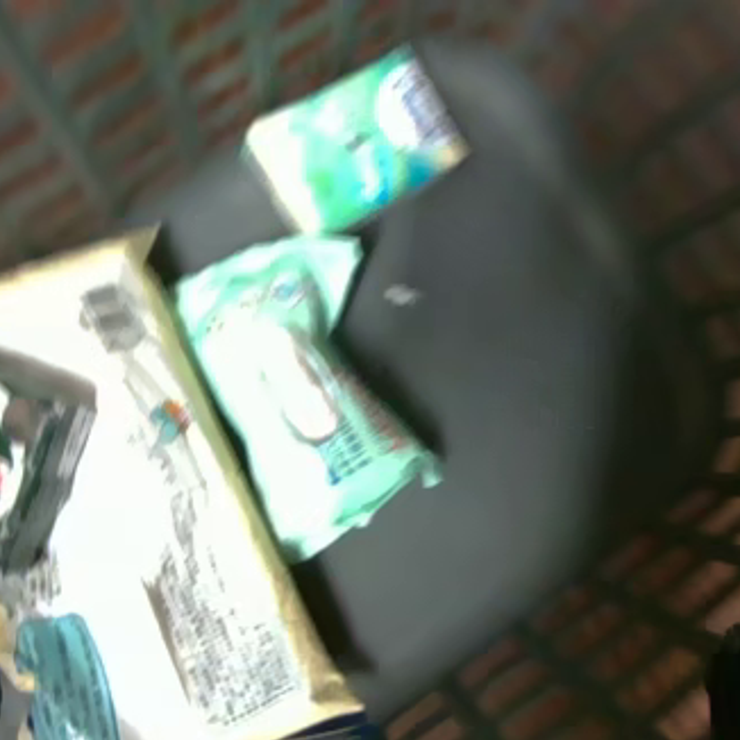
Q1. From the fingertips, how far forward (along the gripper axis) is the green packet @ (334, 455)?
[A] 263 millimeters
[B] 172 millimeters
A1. B

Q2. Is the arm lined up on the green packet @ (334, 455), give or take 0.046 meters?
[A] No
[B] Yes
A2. A

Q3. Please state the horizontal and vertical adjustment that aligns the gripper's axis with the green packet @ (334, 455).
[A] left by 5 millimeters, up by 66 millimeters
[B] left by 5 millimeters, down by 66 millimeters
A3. B

